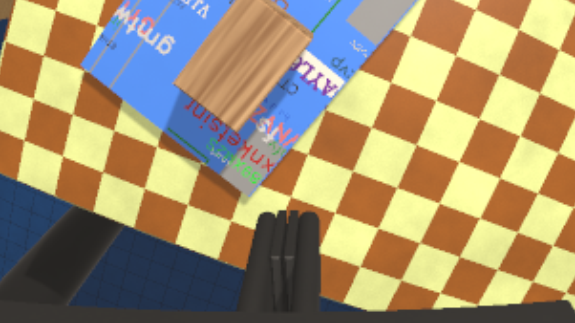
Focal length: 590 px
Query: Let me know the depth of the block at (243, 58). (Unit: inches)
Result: 12 in
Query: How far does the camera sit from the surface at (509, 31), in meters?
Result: 0.34 m
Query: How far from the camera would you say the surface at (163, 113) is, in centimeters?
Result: 36 cm
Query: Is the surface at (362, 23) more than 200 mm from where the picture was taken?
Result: Yes
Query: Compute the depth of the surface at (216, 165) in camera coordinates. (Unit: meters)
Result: 0.36 m
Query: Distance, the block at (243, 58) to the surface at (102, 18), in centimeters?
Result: 11 cm
